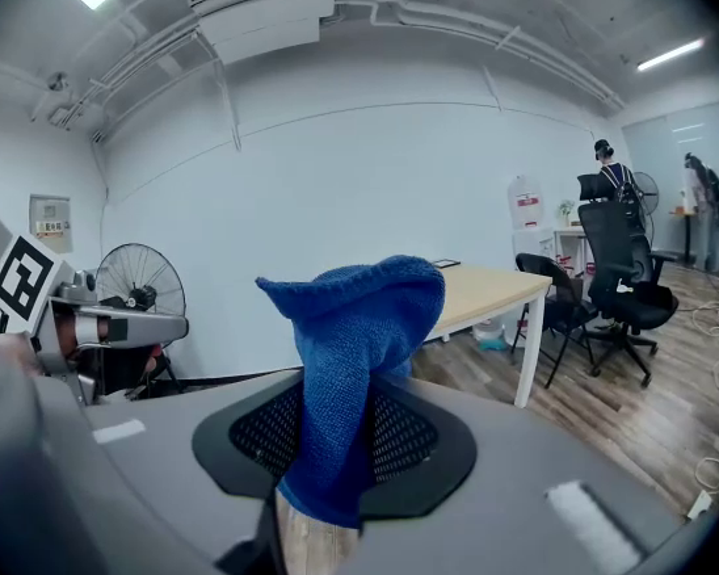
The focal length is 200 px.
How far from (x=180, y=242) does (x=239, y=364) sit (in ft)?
4.12

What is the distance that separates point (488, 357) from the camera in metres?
1.40

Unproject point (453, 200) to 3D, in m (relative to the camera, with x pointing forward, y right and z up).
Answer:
(1.559, 0.823, 0.740)

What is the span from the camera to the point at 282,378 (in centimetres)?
8.3

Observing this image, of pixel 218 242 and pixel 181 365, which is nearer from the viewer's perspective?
pixel 218 242

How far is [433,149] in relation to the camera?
57.31 inches

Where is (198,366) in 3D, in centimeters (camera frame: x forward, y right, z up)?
(156.4, -159.6, -83.4)

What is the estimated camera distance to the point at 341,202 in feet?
4.77

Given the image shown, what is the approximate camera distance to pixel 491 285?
0.76m

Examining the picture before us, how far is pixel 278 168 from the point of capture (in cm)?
133.7

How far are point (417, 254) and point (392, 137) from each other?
100.6cm

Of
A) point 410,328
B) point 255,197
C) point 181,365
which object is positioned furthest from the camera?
point 181,365

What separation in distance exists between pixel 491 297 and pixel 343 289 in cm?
73.8

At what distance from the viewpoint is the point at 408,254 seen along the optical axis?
1598mm

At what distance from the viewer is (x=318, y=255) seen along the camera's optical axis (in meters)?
1.51

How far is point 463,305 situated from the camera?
2.133ft

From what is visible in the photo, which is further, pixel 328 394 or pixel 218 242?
pixel 218 242

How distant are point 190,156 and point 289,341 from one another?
1919mm

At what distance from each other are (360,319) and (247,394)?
57 millimetres

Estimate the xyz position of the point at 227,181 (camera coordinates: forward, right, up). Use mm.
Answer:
(1295, -1077, 872)

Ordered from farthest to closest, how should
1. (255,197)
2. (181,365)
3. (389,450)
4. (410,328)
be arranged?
(181,365)
(255,197)
(410,328)
(389,450)

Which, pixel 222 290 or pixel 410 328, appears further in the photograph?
pixel 222 290

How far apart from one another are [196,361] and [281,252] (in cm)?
145.0
